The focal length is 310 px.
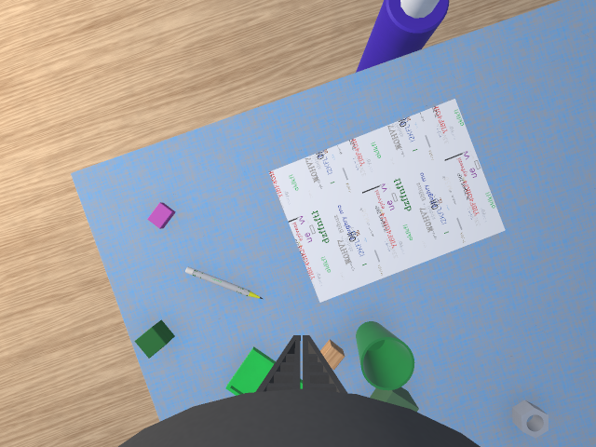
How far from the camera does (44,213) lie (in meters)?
1.21

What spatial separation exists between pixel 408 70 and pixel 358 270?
306 mm

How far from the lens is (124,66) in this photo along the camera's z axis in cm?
119.9

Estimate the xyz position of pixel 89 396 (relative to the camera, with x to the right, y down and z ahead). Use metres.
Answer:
(-0.812, 0.674, 1.223)

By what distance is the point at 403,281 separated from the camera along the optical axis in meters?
0.47

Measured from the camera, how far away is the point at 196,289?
1.546ft

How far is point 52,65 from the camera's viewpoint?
120.0 centimetres

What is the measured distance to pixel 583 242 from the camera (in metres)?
0.47

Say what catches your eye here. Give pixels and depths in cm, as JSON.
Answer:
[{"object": "cup", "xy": [384, 357], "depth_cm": 44.5}, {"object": "block", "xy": [161, 215], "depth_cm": 45.6}, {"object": "nut", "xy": [535, 423], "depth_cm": 46.5}, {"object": "pen", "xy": [221, 282], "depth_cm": 46.2}, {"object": "cube", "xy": [332, 354], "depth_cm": 44.7}]

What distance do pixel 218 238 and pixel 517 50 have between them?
0.52m

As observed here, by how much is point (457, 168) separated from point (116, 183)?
50.9 centimetres

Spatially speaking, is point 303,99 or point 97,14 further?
point 97,14

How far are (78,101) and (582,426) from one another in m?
1.66

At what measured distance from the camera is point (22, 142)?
3.956 feet

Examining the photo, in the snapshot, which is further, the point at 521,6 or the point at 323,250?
the point at 521,6

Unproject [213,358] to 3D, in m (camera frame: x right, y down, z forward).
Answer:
(-0.127, 0.204, 0.473)

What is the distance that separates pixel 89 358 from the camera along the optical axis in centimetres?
122.1
